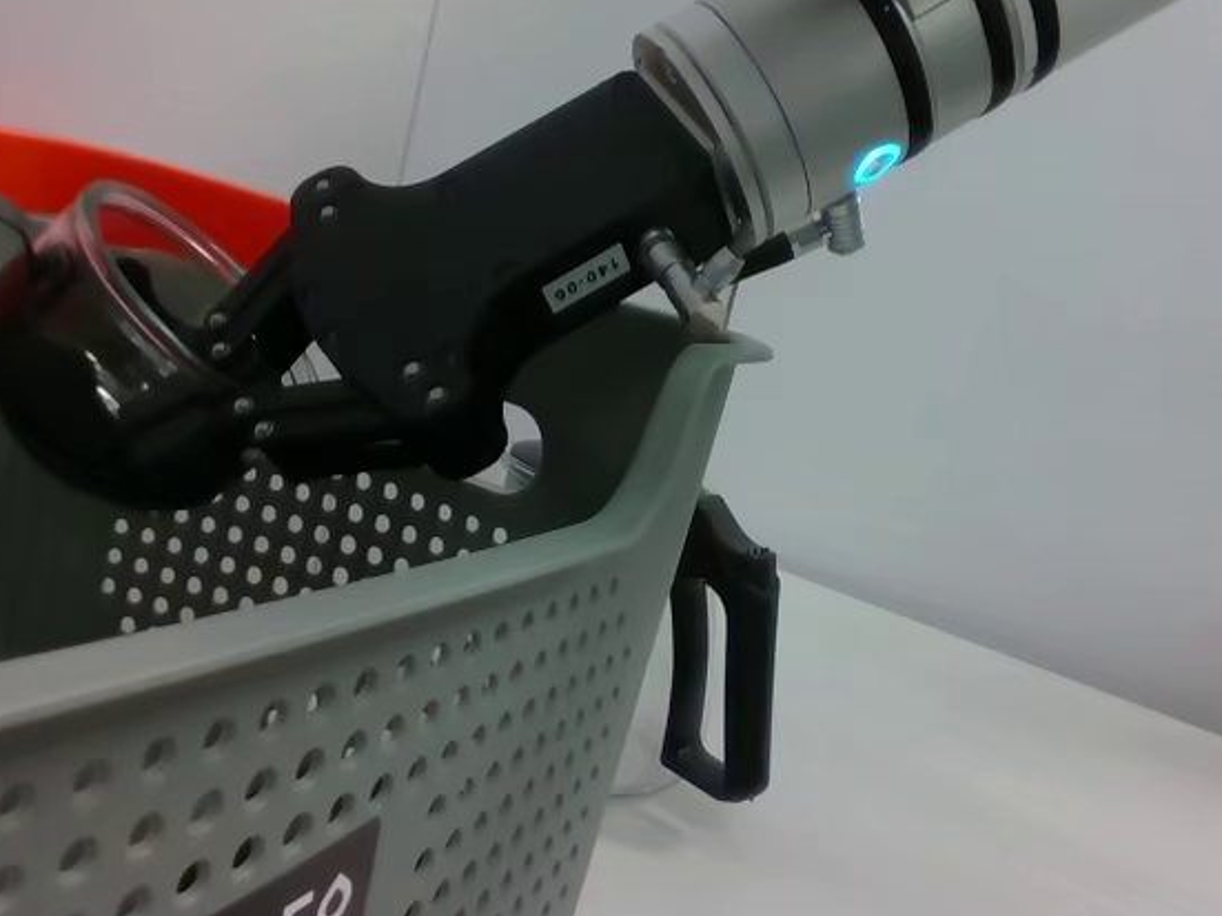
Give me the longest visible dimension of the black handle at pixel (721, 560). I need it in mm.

104

